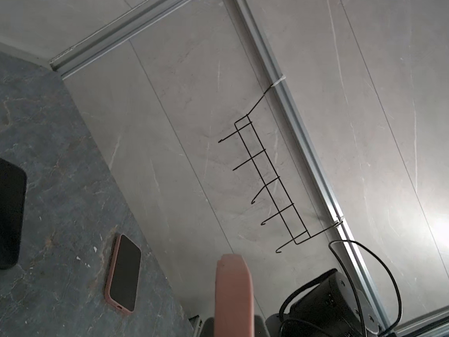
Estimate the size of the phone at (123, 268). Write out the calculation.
Physical size ~ 15.3 cm
Edges: (118, 309), (128, 237)
Apparent size = sqrt((128 - 118)**2 + (309 - 237)**2) = 73 px
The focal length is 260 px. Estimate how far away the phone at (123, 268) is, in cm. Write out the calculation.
Depth = focal length * physical size / apparent size = 260 * 15.3 / 73 = 54.5 cm
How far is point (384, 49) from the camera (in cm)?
64.2
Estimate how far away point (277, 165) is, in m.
0.70
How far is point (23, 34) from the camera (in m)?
0.53
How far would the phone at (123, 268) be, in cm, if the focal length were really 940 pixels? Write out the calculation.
Depth = focal length * physical size / apparent size = 940 * 15.3 / 73 = 197.0 cm
